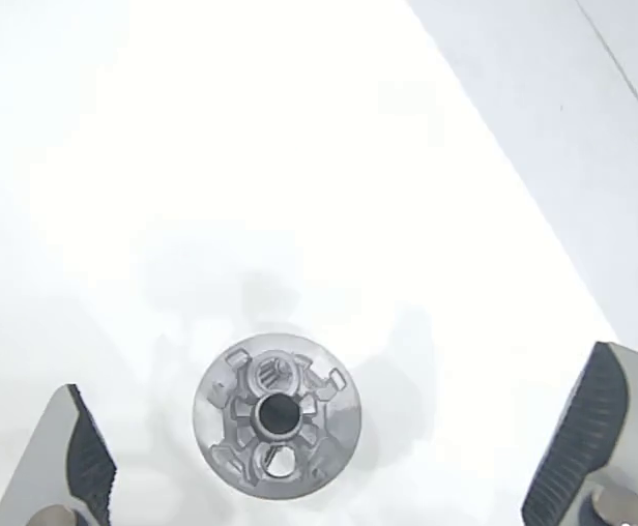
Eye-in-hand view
depth from camera for pixel (196, 193)
A. 22.6 cm
B. 11.3 cm
A
Depth of pixel (309, 323) from the viewer?
A. 155.0 cm
B. 42.2 cm
C. 22.0 cm
D. 80.8 cm
C
what depth is pixel (544, 302) at
A. 73.6 cm
B. 21.6 cm
C. 39.9 cm
B
Does pixel (614, 312) fall at a range of less than 40 cm from the camera?
A. Yes
B. No
B
Could you estimate how far pixel (373, 359) is from the camera?
A. 10.8 cm
B. 21.8 cm
B
